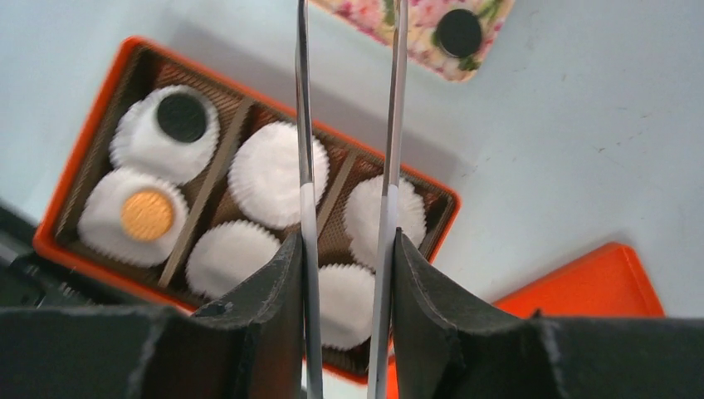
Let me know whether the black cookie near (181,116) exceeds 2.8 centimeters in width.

yes

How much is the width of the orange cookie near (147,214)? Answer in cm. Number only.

5.0

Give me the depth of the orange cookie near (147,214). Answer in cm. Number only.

34.2

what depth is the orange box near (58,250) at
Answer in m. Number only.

0.300

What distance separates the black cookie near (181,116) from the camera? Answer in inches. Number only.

13.3

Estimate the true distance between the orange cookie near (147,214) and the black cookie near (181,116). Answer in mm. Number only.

100

